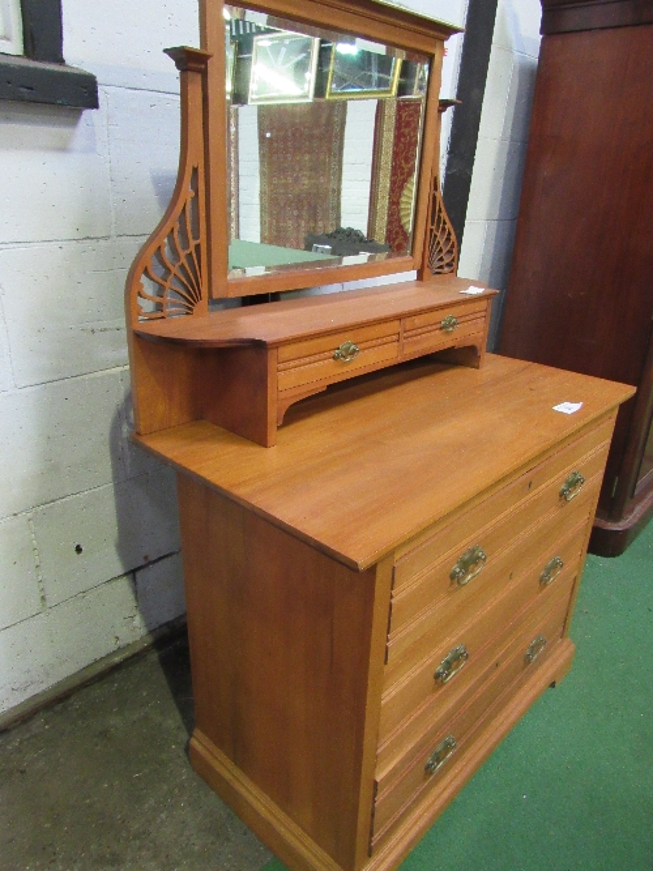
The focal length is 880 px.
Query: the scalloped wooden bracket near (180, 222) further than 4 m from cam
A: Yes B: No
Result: B
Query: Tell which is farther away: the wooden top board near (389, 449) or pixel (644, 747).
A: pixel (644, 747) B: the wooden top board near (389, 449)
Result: A
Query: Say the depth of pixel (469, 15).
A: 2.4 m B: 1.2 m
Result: A
